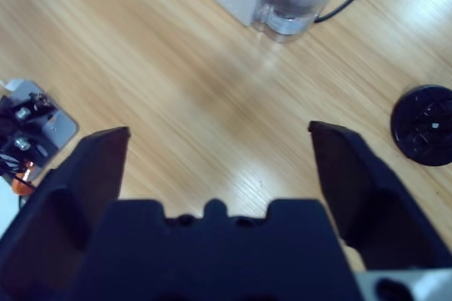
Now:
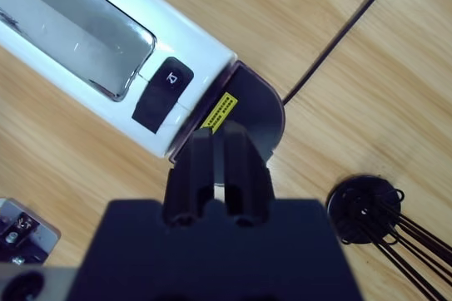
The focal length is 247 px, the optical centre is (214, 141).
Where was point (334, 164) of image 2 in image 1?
[401, 72]
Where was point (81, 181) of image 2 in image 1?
[118, 68]
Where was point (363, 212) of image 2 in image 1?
[434, 125]
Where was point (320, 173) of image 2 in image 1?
[386, 81]
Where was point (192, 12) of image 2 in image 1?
out of view
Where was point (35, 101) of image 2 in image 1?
out of view
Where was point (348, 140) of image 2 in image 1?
[414, 47]
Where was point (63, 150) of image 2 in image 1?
[105, 32]
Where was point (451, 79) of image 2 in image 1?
out of view
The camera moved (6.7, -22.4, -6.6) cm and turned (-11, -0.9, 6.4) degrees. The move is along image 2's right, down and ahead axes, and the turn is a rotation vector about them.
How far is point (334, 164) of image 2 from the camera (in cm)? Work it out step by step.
In image 1: (401, 72)
Lens distortion: small
Without the rotation = (401, 72) rotated by (11, 0.9, -6.4) degrees = (411, -8)
Parallax in y = -8 - 164 = -172 px
Pixels from centre = -8 - 141 = -149 px
Depth = (focal length × move down - pixels from centre × move ahead) / parallax = (247 × (-22.4) - (-149) × (-6.6)) / (-172) = (-5532.8 - 983.4) / (-172) = -6516.2 / (-172) = 37.9 cm
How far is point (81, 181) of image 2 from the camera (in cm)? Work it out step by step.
In image 1: (118, 68)
Lens distortion: small
Without the rotation = (118, 68) rotated by (11, 0.9, -6.4) degrees = (105, 26)
Parallax in y = 26 - 181 = -155 px
Pixels from centre = 26 - 141 = -115 px
Depth = (focal length × move down - pixels from centre × move ahead) / parallax = (247 × (-22.4) - (-115) × (-6.6)) / (-155) = (-5532.8 - 759) / (-155) = -6291.8 / (-155) = 40.6 cm
